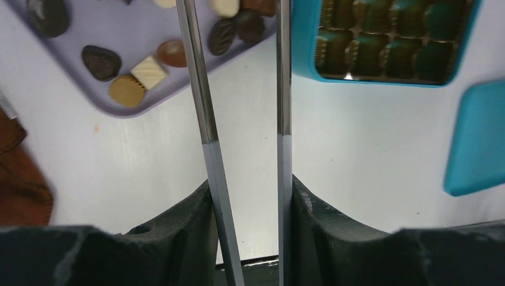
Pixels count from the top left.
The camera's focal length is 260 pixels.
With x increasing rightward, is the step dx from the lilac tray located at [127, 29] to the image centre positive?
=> yes
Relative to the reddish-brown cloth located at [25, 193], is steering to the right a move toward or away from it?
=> away from
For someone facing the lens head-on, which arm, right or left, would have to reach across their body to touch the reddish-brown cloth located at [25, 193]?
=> left
